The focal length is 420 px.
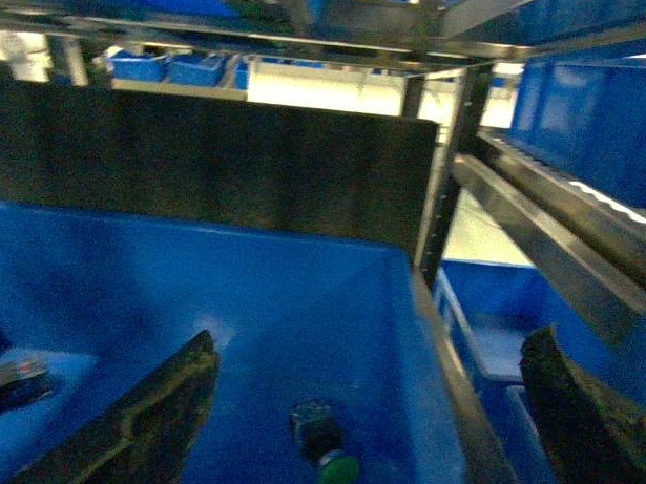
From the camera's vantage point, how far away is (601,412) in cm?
7.1

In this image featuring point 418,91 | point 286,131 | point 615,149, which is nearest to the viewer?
point 286,131

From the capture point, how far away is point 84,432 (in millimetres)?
67

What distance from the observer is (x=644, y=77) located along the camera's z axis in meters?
0.505

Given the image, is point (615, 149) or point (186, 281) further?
point (615, 149)

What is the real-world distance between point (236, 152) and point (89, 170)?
0.136 metres

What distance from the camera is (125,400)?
0.074 meters

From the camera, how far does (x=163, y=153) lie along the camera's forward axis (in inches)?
14.55

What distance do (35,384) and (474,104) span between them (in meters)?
0.730

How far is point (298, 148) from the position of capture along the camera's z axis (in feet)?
1.179

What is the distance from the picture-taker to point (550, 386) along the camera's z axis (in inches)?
3.32

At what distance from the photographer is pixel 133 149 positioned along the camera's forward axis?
1.216 ft

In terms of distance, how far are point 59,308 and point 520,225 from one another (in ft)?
1.634

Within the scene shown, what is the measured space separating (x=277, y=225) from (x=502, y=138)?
63.1 centimetres

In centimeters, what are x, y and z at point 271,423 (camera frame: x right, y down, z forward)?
(-4.7, 16.6, 38.4)

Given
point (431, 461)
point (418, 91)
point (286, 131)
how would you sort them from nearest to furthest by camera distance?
point (431, 461) < point (286, 131) < point (418, 91)

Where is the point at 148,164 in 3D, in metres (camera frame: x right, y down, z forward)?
(-0.153, -0.069, 0.374)

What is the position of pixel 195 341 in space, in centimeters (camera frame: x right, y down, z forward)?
(-2.8, 2.2, 9.2)

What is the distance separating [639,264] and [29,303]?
563 millimetres

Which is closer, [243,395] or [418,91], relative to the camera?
[243,395]

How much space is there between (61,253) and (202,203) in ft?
0.468

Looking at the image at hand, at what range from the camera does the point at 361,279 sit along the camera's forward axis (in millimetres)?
379

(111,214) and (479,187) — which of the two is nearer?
(111,214)
